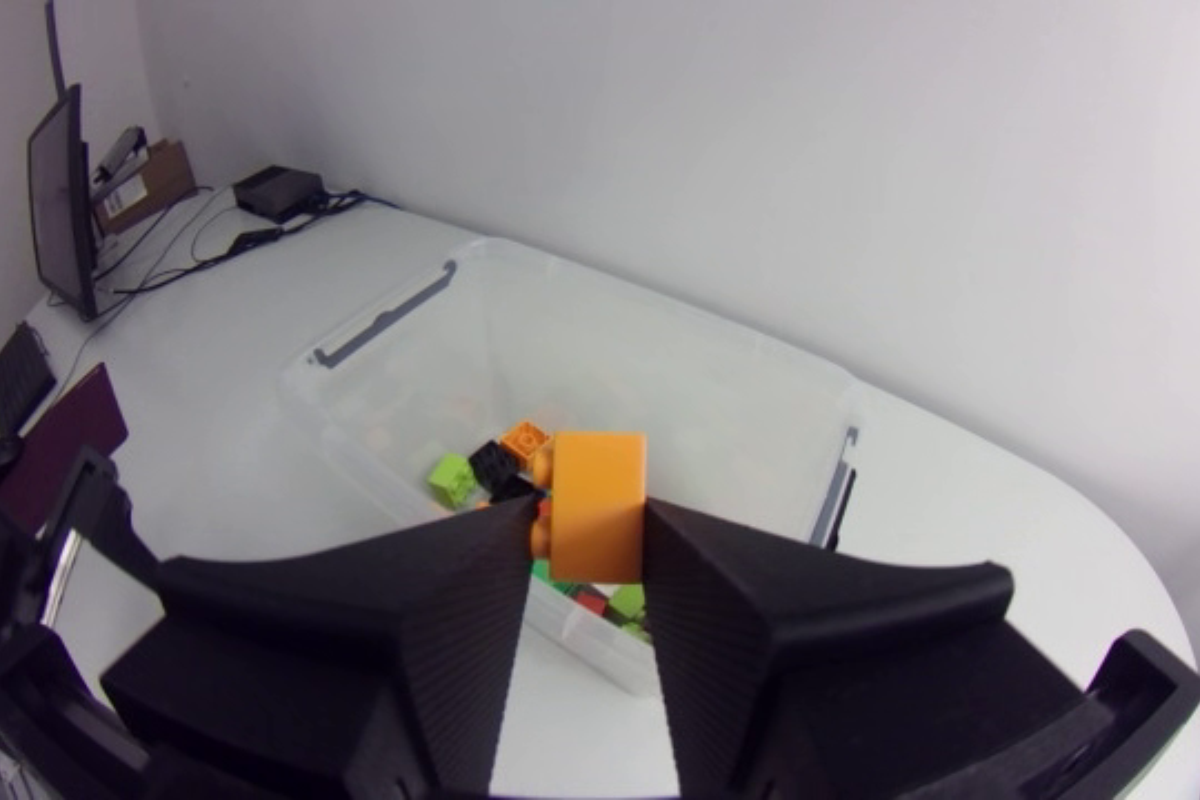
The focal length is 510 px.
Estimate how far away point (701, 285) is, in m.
0.575
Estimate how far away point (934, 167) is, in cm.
34.6
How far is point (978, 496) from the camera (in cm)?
38.2
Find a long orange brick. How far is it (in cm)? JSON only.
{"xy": [596, 501], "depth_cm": 9.9}
